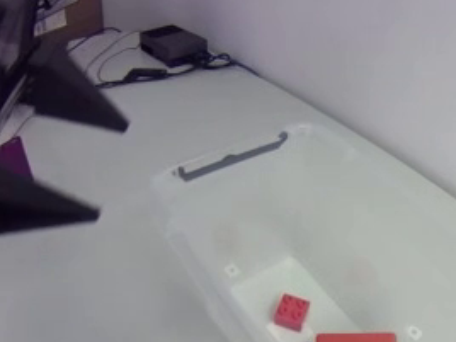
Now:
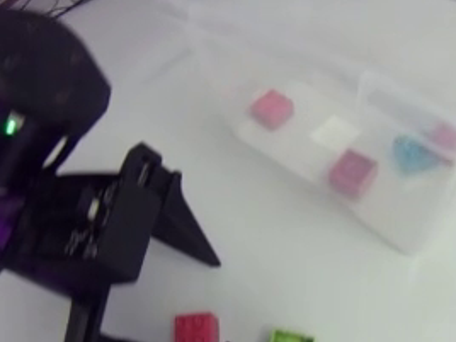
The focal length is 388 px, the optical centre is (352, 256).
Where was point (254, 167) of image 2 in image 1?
out of view
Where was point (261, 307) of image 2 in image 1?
out of view
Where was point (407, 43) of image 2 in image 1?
[369, 264]
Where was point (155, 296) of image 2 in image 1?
out of view
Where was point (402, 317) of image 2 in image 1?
out of view
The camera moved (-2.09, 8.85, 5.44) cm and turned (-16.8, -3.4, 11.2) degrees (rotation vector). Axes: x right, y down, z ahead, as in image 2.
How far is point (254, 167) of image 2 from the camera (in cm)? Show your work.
Match in image 1: out of view, so can't triangulate
Depth by eye ≈ 36.0 cm
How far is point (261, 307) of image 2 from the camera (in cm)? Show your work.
Match in image 1: out of view, so can't triangulate
Depth by eye ≈ 30.1 cm
